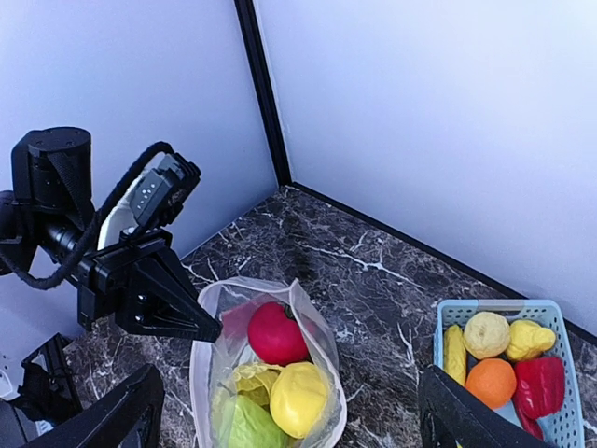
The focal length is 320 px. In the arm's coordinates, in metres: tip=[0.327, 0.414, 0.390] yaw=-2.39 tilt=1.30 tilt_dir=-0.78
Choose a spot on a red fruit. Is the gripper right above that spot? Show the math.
Red fruit: pixel (276, 341)
Going straight down, the gripper lands: below the image
Offset right in the image ~ -0.050 m
Offset up in the image ~ 0.131 m
Image right, in the arm's axes = (cos(yaw), sin(yaw)) = (cos(-2.39), sin(-2.39)) = (-0.731, -0.683)
Image up, in the arm's axes = (-sin(yaw), cos(yaw)) = (0.683, -0.731)
Move = offset right * image right + offset up * image up = -0.050 * (-0.731, -0.683) + 0.131 * (0.683, -0.731) = (0.126, -0.062) m
New position = tip + move = (0.327, 0.414) + (0.126, -0.062) = (0.453, 0.352) m
Distance to move = sqrt(0.126**2 + (-0.062)**2) = 0.140 m
Lined up (within 0.02 m)? 0.140 >= 0.02, so no
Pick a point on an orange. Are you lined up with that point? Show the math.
Orange: pixel (492, 378)
Going straight down, the gripper lands: below the image
Offset right in the image ~ 0.219 m
Offset up in the image ~ 0.080 m
Image right, in the arm's axes = (cos(yaw), sin(yaw)) = (cos(-2.39), sin(-2.39)) = (-0.731, -0.683)
Image up, in the arm's axes = (-sin(yaw), cos(yaw)) = (0.683, -0.731)
Move = offset right * image right + offset up * image up = 0.219 * (-0.731, -0.683) + 0.080 * (0.683, -0.731) = (-0.105, -0.208) m
New position = tip + move = (0.327, 0.414) + (-0.105, -0.208) = (0.222, 0.206) m
Distance to move = sqrt((-0.105)**2 + (-0.208)**2) = 0.233 m
Lined up (within 0.02 m)? 0.233 >= 0.02, so no
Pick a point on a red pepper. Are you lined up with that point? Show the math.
Red pepper: pixel (537, 399)
Going straight down, the gripper lands: below the image
Offset right in the image ~ 0.282 m
Offset up in the image ~ 0.032 m
Image right, in the arm's axes = (cos(yaw), sin(yaw)) = (cos(-2.39), sin(-2.39)) = (-0.731, -0.683)
Image up, in the arm's axes = (-sin(yaw), cos(yaw)) = (0.683, -0.731)
Move = offset right * image right + offset up * image up = 0.282 * (-0.731, -0.683) + 0.032 * (0.683, -0.731) = (-0.184, -0.216) m
New position = tip + move = (0.327, 0.414) + (-0.184, -0.216) = (0.143, 0.198) m
Distance to move = sqrt((-0.184)**2 + (-0.216)**2) = 0.284 m
Lined up (within 0.02 m)? 0.284 >= 0.02, so no
